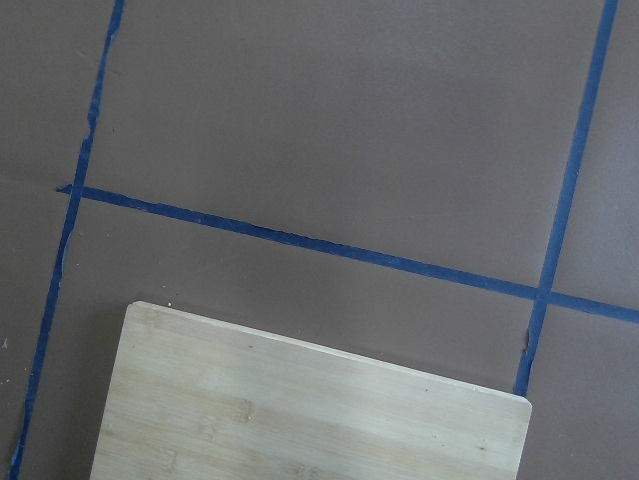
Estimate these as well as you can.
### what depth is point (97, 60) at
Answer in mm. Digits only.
403

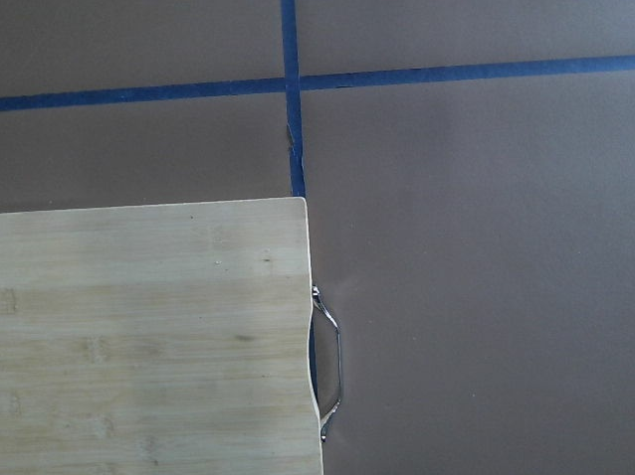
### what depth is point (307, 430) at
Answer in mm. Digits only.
334

